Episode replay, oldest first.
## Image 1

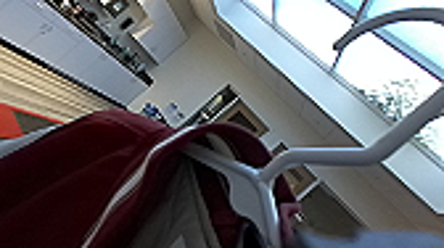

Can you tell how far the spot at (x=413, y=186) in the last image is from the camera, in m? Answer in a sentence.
I'd say 2.88 m.
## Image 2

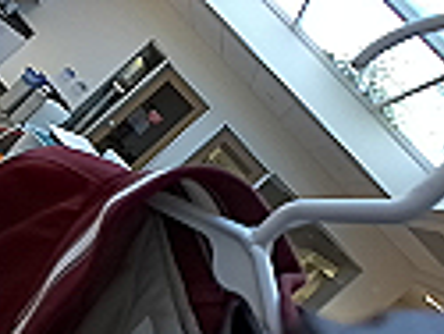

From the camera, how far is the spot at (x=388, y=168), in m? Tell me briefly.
3.40 m, roughly.
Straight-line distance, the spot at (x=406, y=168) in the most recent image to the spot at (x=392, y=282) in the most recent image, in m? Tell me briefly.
About 1.38 m apart.
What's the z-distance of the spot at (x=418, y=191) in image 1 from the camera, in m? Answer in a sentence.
I'd say 2.86 m.
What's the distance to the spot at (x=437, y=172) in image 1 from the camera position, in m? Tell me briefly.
Maybe 2.89 m.
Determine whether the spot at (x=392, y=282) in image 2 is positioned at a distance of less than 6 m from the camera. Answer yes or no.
yes
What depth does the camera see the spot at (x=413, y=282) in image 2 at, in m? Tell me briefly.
3.82 m from the camera.
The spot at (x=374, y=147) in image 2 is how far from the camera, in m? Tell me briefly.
3.40 m or so.
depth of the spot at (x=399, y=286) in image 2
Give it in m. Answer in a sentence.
It's about 3.80 m away.
